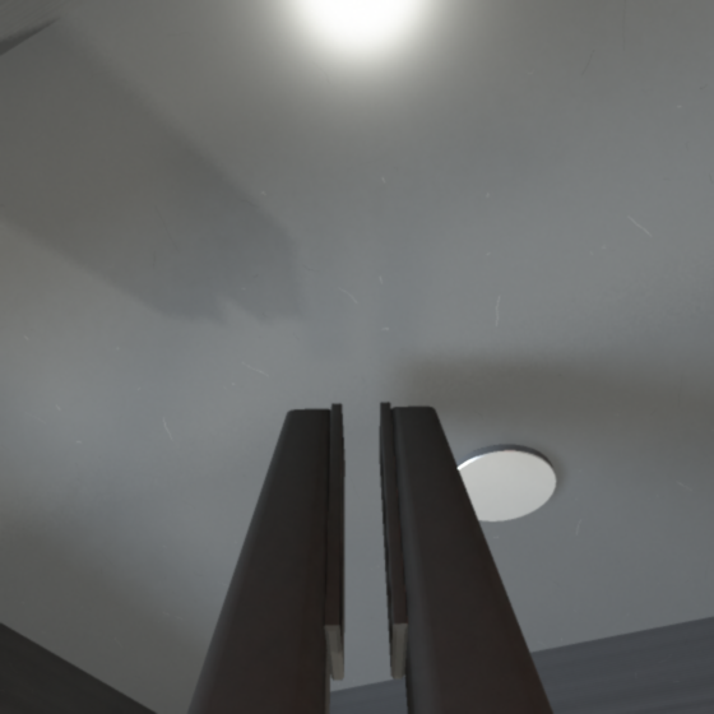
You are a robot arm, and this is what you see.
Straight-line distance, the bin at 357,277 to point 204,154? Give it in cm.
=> about 2.6 centimeters
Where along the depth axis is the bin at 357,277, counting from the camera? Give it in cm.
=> about 8.4 centimeters
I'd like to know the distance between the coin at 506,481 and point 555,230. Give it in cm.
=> about 5.1 centimeters
